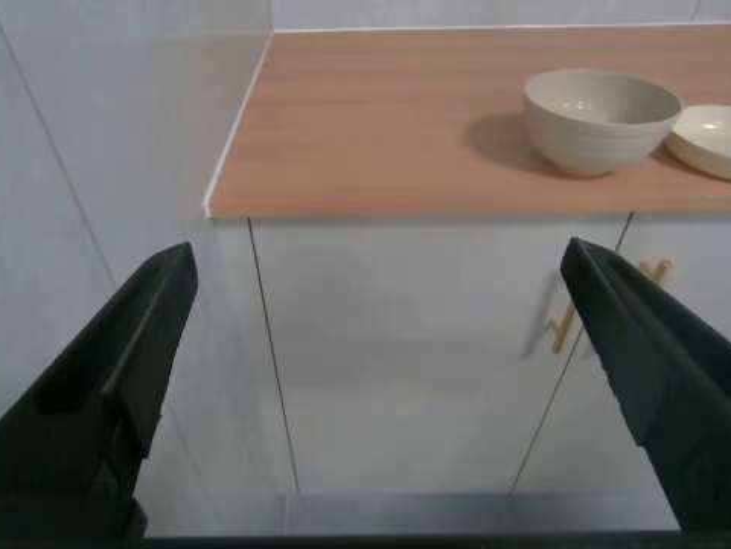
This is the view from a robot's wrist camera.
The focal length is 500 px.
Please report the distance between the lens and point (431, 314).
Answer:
approx. 23.4 in
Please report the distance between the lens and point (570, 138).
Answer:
approx. 17.9 in
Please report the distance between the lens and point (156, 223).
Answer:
approx. 13.7 in
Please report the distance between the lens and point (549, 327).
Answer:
approx. 24.4 in
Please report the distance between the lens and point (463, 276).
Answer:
approx. 21.7 in
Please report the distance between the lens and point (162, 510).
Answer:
approx. 14.3 in
